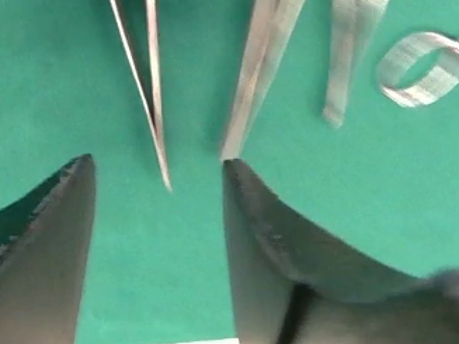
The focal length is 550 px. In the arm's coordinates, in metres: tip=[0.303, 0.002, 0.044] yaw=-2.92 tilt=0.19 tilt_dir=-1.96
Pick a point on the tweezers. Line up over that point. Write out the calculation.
Tweezers: pixel (152, 104)
Where the gripper would land: (153, 85)
Error right in the image ≈ -0.001 m
Error up in the image ≈ -0.008 m
Image right, in the arm's axes = (cos(yaw), sin(yaw)) = (cos(-2.92), sin(-2.92)) = (-0.976, -0.220)
Image up, in the arm's axes = (-sin(yaw), cos(yaw)) = (0.220, -0.976)
Move = error right × image right + error up × image up = -0.001 × (-0.976, -0.220) + (-0.008) × (0.220, -0.976) = (-0.001, 0.008) m
New position = tip + move = (0.303, 0.002) + (-0.001, 0.008) = (0.302, 0.010) m
Length of the move = √((-0.001)² + 0.008²) = 0.008 m
Lined up to begin with (within 0.02 m)? 0.008 < 0.02, so yes
